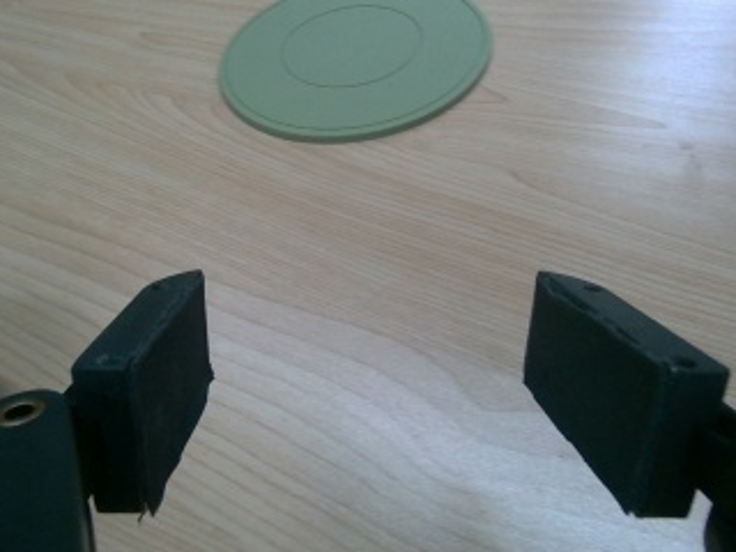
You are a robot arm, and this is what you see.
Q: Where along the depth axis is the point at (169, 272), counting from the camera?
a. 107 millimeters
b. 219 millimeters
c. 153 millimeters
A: b. 219 millimeters
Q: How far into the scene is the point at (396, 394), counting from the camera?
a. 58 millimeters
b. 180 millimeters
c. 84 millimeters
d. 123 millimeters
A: b. 180 millimeters
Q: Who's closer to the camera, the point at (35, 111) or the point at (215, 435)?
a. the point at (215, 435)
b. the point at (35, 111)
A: a. the point at (215, 435)
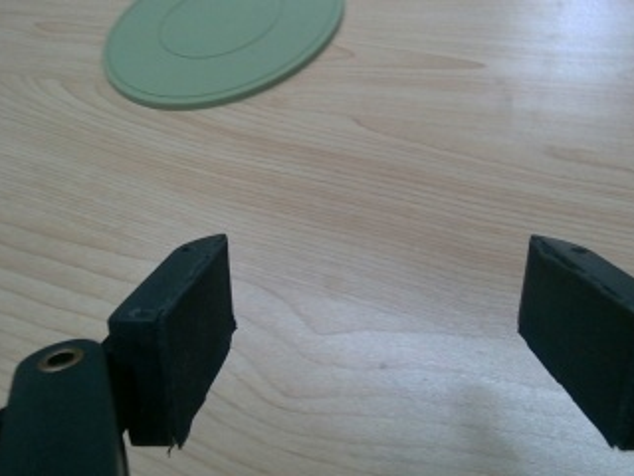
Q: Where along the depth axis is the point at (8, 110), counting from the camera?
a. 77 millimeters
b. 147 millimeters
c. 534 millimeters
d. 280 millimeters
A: d. 280 millimeters
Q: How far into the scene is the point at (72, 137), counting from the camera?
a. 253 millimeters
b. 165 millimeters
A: a. 253 millimeters
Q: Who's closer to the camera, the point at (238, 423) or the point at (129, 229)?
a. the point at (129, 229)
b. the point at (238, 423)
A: b. the point at (238, 423)
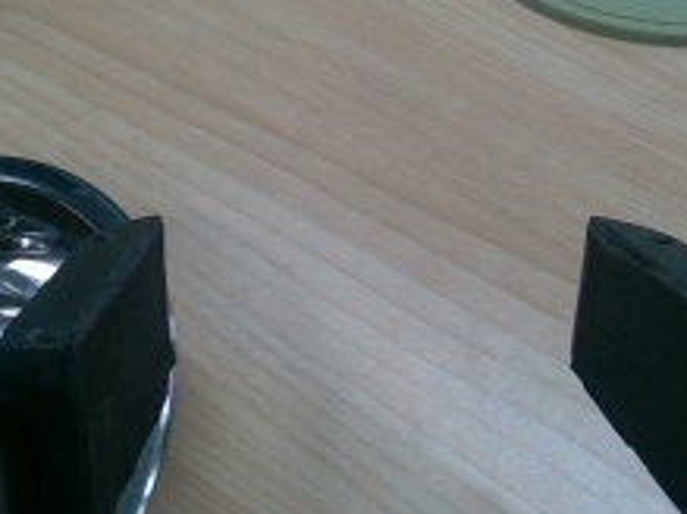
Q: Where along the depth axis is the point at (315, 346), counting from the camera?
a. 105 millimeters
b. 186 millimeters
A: b. 186 millimeters
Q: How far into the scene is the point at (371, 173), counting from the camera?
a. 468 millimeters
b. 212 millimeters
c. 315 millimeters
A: b. 212 millimeters
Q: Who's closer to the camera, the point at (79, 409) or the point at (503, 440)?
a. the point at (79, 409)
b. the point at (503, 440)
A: a. the point at (79, 409)
